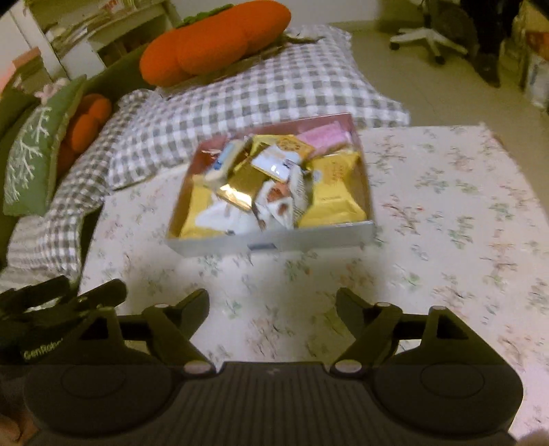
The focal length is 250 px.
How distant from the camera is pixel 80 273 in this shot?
14.84 inches

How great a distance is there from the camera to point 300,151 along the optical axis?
11.65 inches

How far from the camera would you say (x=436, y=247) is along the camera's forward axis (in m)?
0.246

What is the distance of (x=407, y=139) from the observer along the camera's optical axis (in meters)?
0.339

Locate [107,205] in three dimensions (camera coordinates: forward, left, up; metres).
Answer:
(0.454, 0.344, 0.057)

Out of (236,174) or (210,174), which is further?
(210,174)

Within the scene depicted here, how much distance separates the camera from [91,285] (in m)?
0.361

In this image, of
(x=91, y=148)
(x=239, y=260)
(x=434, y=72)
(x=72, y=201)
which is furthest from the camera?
(x=434, y=72)

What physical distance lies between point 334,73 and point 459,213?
30.7cm

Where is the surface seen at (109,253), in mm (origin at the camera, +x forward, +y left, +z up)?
(387, 290, -36)

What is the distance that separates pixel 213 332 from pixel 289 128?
0.304 m

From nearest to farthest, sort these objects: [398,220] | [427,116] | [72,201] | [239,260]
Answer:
[398,220] → [239,260] → [72,201] → [427,116]

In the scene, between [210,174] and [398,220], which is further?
[210,174]

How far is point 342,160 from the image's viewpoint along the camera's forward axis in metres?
0.292

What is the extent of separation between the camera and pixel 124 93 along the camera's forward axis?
0.640m

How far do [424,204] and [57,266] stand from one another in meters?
0.651

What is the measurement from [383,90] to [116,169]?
1.132 m

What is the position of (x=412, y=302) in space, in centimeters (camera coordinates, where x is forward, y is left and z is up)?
(22.5, -14.4, -7.1)

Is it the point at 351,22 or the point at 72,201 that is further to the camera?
the point at 351,22

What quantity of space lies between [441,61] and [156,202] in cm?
163.8

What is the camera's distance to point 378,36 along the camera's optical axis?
1.378m

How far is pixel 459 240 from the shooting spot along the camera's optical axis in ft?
0.789

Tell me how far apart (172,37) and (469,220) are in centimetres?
62.7
